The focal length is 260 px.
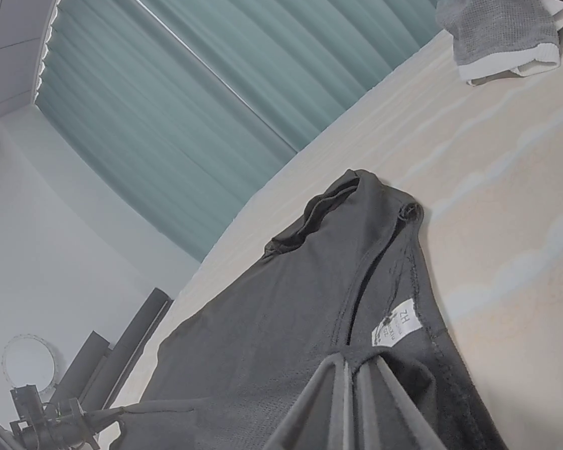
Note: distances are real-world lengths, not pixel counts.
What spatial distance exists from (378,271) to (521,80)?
0.744 ft

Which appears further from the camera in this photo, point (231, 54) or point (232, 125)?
point (232, 125)

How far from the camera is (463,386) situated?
0.070 metres

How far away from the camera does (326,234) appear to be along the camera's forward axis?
0.858 feet

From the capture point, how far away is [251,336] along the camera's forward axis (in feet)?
0.796

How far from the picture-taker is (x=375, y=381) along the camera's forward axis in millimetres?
69

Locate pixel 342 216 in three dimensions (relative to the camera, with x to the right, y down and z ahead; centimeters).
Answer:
(6.2, -0.8, 26.1)

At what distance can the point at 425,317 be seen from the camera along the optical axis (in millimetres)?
105

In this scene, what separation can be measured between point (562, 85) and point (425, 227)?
0.163 metres

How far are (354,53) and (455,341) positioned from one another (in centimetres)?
149.4

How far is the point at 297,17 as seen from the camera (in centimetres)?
115.3

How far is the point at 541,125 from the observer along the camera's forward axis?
0.110 meters

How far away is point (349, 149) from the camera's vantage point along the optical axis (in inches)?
18.48

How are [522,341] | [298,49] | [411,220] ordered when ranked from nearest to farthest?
[522,341] → [411,220] → [298,49]

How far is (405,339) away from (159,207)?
254.4 cm

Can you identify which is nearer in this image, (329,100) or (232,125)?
(329,100)

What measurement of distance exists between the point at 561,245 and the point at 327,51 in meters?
1.498

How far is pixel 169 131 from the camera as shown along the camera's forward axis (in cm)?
186.4

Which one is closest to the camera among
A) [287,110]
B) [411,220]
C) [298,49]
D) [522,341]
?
[522,341]

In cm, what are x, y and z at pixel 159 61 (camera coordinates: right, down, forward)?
(-87.1, -107.1, 155.9)

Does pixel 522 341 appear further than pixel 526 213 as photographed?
No

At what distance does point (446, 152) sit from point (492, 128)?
0.045 m

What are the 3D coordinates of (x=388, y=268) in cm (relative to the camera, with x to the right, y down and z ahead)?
(6.6, 2.8, 15.3)
